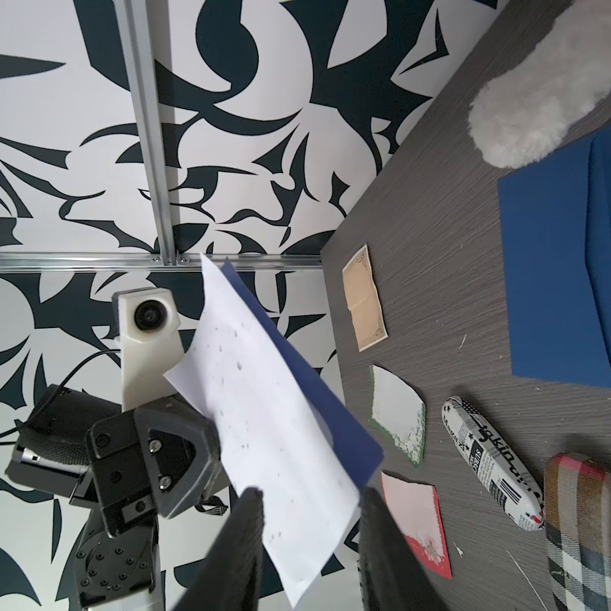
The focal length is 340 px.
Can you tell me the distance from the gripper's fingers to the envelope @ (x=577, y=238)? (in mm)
365
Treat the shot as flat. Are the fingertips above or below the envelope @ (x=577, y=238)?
below
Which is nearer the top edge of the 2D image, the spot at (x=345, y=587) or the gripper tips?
the gripper tips
